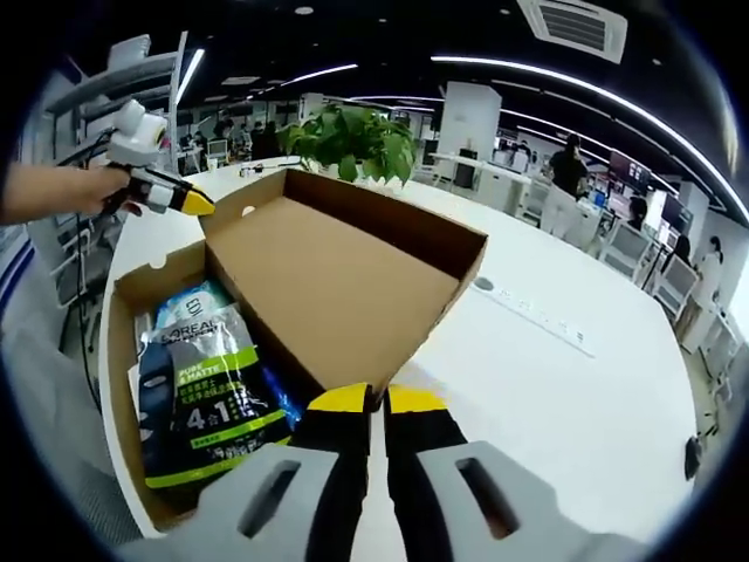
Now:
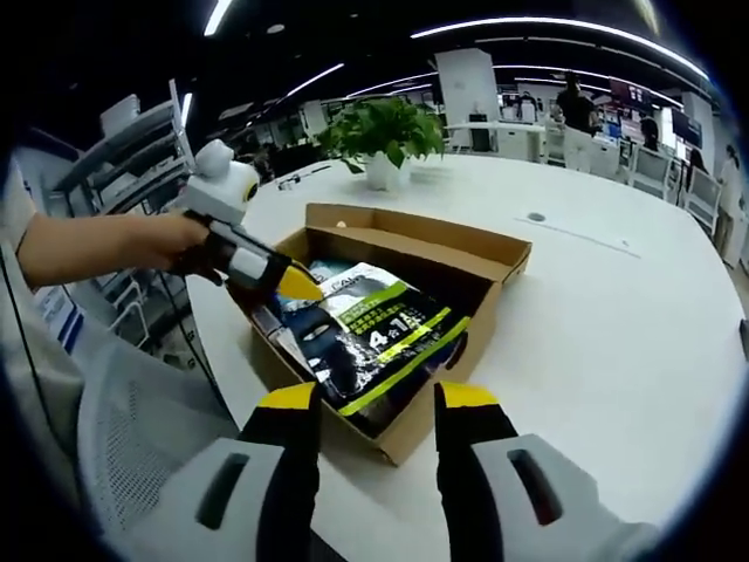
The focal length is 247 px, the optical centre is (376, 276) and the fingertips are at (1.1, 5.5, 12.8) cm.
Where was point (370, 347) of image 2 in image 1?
[186, 426]
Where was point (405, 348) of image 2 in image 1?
[217, 444]
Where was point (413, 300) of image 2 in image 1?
[256, 381]
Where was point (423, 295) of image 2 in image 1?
[268, 379]
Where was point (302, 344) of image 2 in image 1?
[141, 390]
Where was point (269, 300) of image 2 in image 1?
[155, 311]
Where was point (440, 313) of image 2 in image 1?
[271, 414]
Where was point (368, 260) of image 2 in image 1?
[239, 304]
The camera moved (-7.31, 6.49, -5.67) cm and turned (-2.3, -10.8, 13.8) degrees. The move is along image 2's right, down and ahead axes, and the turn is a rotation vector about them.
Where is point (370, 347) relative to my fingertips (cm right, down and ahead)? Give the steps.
In image 1: (186, 426)
Lens distortion: too large to triangulate
Depth ~ 18.6 cm
Right of the camera ~ -0.4 cm
Down from the camera ~ 5.5 cm
Offset = (right, down, depth) - fingertips = (-0.4, 5.5, 18.6) - (1.1, 5.5, 12.8) = (-1.5, 0.0, 5.8) cm
If I closed now, would that point be between the fingertips? no
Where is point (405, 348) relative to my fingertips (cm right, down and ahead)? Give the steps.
In image 1: (217, 444)
Lens distortion: too large to triangulate
Depth ~ 17.8 cm
Right of the camera ~ 2.2 cm
Down from the camera ~ 5.3 cm
Offset = (right, down, depth) - fingertips = (2.2, 5.3, 17.8) - (1.1, 5.5, 12.8) = (1.1, -0.2, 5.0) cm
If I closed now, would that point be between the fingertips? no
